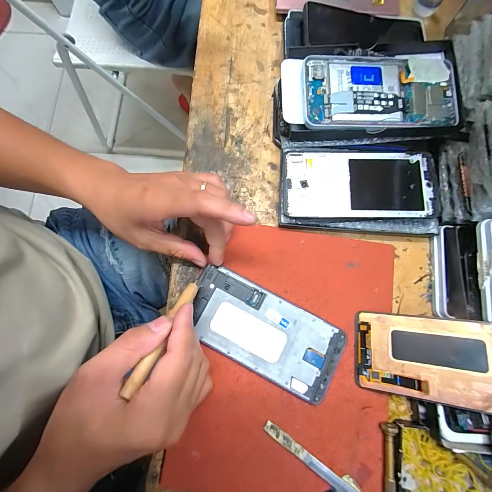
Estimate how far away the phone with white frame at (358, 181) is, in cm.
27.1
